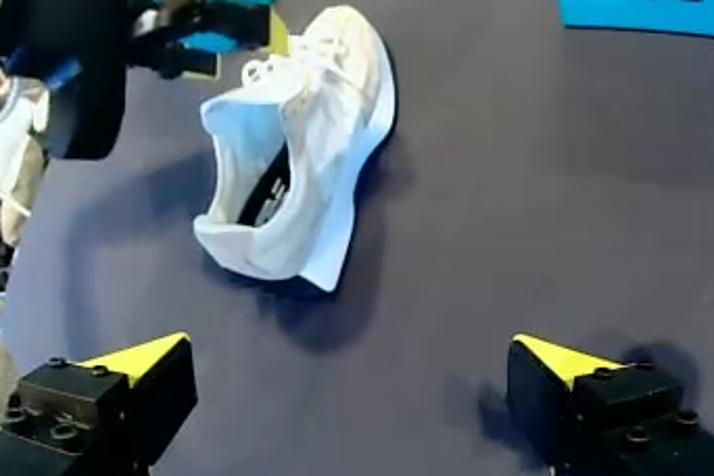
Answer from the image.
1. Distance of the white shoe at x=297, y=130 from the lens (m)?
Depth: 0.325 m.
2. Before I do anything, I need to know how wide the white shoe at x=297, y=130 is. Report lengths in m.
About 0.143 m across.
